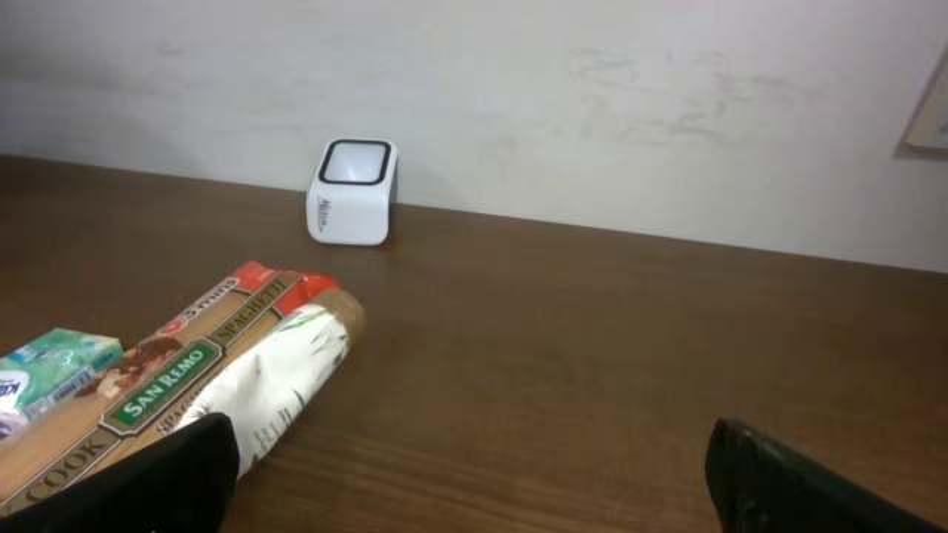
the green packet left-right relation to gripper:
left
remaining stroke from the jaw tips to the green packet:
153 millimetres
